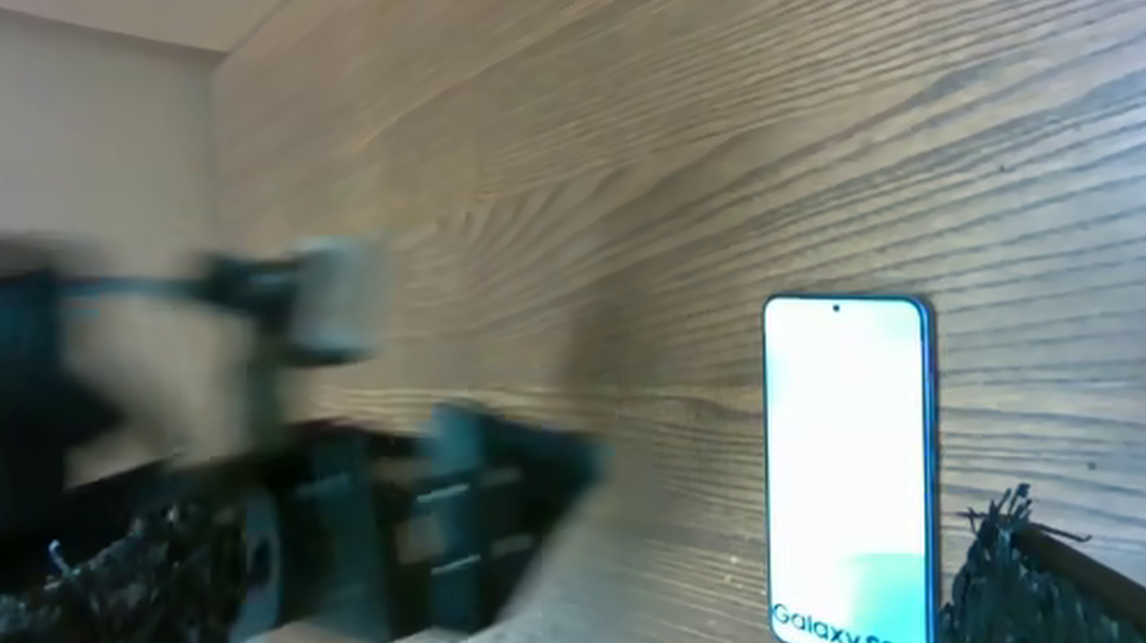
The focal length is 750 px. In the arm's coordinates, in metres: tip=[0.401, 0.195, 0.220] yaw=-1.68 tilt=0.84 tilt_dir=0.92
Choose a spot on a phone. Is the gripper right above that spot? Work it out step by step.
Phone: at (849, 342)
Where the gripper would land: (1066, 365)
Error right in the picture: about -0.078 m
Error up in the picture: about 0.002 m
Picture right, in the arm's axes = (cos(yaw), sin(yaw)) = (cos(-1.68), sin(-1.68)) = (-0.109, -0.994)
Picture up, in the arm's axes = (-sin(yaw), cos(yaw)) = (0.994, -0.109)
Move = error right * picture right + error up * picture up = -0.078 * (-0.109, -0.994) + 0.002 * (0.994, -0.109) = (0.010, 0.077) m
Target = tip + move = (0.401, 0.195) + (0.010, 0.077) = (0.411, 0.272) m
Length of the move = sqrt(0.010^2 + 0.077^2) = 0.078 m
Lined up (within 0.02 m)? 0.078 >= 0.02, so no
